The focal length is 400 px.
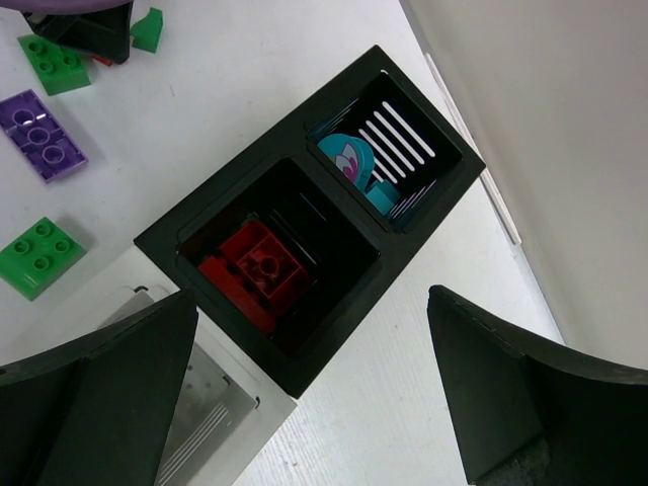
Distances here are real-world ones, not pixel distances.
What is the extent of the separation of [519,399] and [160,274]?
0.500 feet

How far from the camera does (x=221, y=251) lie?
0.26 meters

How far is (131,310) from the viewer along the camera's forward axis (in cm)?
17.7

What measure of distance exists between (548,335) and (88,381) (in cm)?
44.4

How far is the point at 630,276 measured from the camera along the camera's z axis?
1.199ft

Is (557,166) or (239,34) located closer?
(239,34)

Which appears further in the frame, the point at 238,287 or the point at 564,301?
the point at 564,301

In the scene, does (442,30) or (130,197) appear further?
(442,30)

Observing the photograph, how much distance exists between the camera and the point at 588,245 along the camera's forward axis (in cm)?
39.2

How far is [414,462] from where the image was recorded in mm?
335

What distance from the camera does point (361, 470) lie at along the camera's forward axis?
1.047 feet

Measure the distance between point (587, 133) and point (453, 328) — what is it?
1.092ft

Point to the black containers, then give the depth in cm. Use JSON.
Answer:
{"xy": [405, 254], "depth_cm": 22.4}

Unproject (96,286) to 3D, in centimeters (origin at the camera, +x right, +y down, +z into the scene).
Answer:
(-9.9, 1.7, 17.1)

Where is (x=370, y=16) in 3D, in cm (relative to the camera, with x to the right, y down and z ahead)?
(4.7, -24.6, 42.6)

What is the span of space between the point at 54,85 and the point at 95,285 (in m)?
0.21

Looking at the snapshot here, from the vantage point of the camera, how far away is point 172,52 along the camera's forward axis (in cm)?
34.1

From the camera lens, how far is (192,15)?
355mm

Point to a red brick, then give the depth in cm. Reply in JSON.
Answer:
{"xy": [258, 267], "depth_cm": 26.1}
